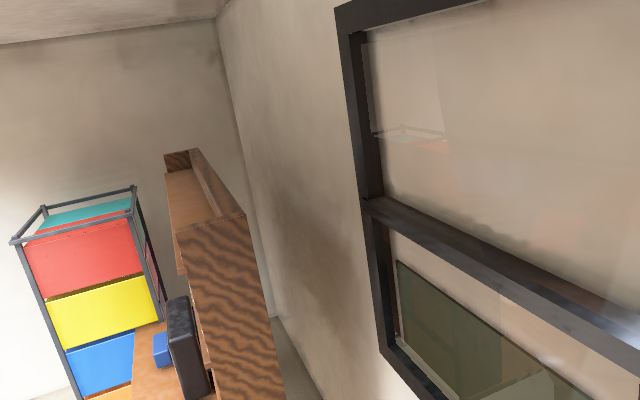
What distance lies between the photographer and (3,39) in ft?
8.541

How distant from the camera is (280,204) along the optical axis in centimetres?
263.5

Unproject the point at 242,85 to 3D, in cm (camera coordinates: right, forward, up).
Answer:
(-50.0, 282.3, 73.9)

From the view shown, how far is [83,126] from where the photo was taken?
3.051 m

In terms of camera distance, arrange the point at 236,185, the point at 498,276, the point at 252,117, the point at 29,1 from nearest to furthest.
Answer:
1. the point at 498,276
2. the point at 29,1
3. the point at 252,117
4. the point at 236,185

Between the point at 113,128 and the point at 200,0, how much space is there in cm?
125.6

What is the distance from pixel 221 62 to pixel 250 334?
2.457 m

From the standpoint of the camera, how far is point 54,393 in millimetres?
3390

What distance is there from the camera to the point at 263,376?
1395mm

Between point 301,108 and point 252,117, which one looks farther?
point 252,117

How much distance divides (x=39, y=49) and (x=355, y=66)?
8.763ft

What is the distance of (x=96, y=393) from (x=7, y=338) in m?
1.074

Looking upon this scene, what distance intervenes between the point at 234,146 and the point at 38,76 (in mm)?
1369

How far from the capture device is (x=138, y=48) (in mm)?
3053

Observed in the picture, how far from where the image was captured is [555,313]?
652 millimetres

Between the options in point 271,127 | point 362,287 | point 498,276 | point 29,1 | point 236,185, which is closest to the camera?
point 498,276

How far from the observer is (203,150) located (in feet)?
11.069

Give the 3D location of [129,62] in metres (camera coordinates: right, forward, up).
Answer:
(-1.330, 3.055, 0.960)

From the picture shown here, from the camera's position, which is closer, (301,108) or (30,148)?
(301,108)

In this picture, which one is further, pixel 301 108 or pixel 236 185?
pixel 236 185

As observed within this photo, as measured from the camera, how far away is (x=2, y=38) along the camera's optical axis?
2560 millimetres

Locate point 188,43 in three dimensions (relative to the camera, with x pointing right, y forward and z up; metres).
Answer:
(-0.949, 3.156, 1.129)

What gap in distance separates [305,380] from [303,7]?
2517mm
